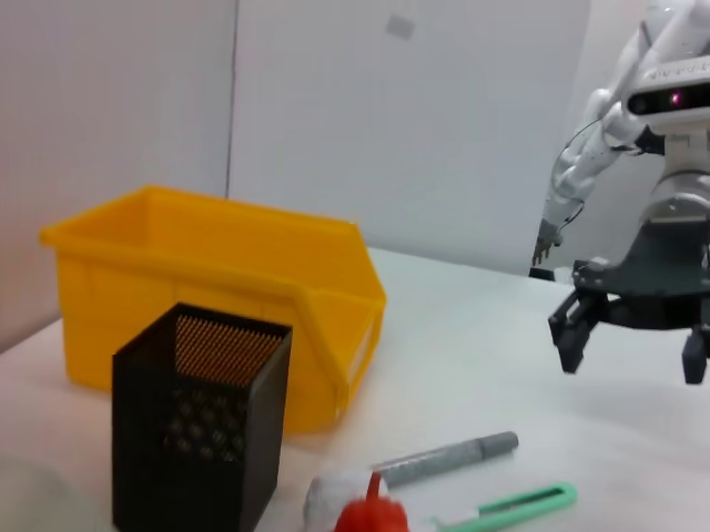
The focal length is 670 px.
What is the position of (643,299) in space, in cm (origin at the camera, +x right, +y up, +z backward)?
(17.5, -1.8, -40.4)

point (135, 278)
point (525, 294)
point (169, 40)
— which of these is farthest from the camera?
point (525, 294)

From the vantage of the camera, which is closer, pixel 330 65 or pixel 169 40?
pixel 169 40

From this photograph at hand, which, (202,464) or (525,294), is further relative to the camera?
(525,294)

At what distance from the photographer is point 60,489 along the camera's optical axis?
12.73 inches

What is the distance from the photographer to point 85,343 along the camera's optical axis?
0.479 m

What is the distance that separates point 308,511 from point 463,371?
0.245 meters

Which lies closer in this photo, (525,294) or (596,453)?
(596,453)

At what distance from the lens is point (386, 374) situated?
56.3cm

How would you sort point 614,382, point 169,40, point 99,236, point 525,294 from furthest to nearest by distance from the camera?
1. point 525,294
2. point 169,40
3. point 614,382
4. point 99,236

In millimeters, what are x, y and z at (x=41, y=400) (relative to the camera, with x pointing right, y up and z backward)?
(-214, -93, -479)

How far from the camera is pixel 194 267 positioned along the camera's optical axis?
1.398ft

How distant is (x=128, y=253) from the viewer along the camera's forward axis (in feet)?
1.424

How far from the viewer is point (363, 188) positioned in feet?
2.783

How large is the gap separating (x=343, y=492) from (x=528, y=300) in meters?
0.439

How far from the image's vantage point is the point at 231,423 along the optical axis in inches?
12.85

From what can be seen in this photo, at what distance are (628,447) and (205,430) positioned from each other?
0.327 m

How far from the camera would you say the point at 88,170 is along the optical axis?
23.52 inches

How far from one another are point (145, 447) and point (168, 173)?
447 mm

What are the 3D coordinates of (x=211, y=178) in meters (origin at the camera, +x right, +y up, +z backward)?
(-0.169, 0.112, -0.839)

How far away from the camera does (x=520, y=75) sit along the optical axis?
76.7cm

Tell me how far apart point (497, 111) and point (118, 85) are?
41.7 centimetres

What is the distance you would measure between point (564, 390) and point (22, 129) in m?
0.475
